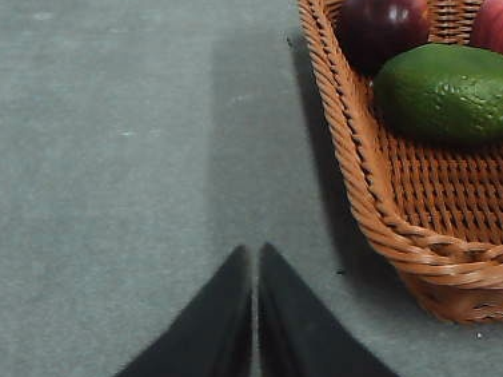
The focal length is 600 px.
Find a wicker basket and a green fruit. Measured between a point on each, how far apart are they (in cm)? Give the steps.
Wicker basket: at (439, 210), depth ≈ 29.7 cm
Green fruit: at (454, 95), depth ≈ 30.9 cm
Gap across the image ≈ 5.8 cm
Depth gap = 30.9 − 29.7 = 1.2 cm
Total distance = √(gap across the image² + depth gap²) = √(5.8² + 1.2²) = 5.9 cm
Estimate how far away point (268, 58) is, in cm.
45.3
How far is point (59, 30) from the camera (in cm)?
48.9
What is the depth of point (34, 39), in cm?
47.4
